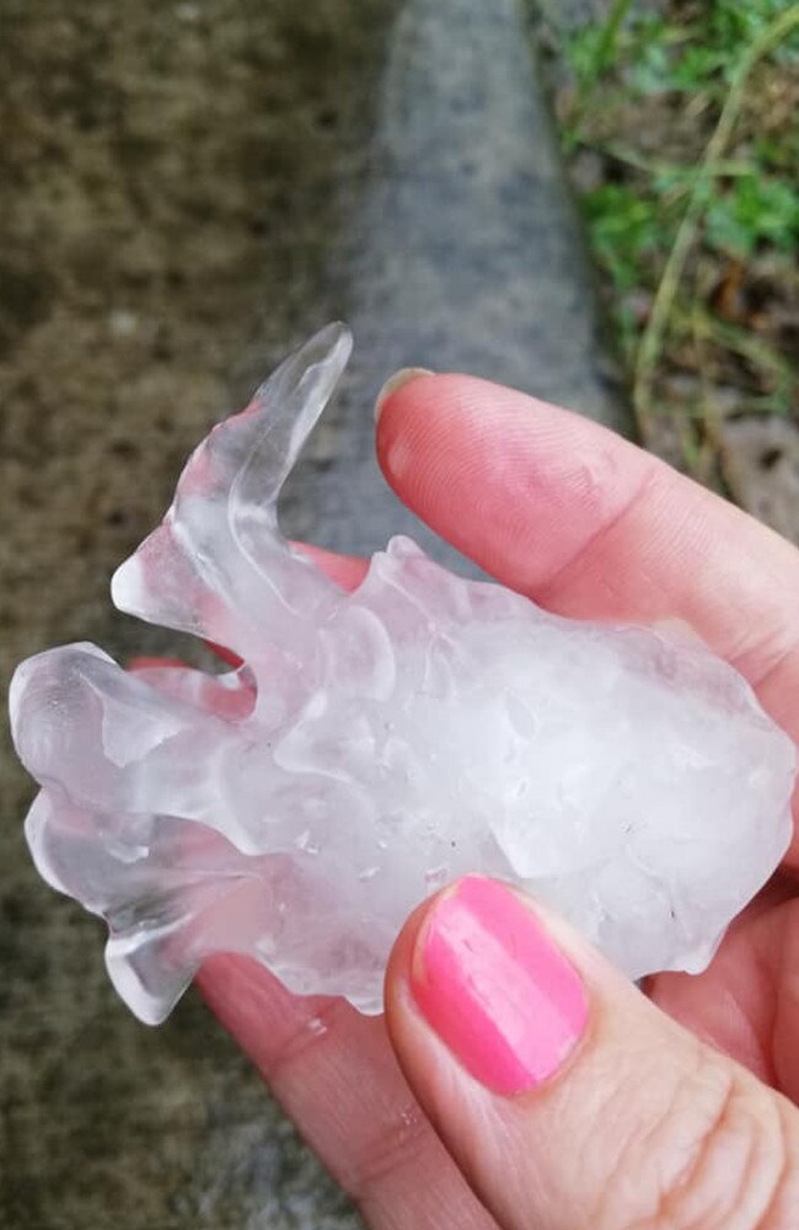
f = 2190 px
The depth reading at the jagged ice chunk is 183 mm.
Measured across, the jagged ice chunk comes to 55 mm.
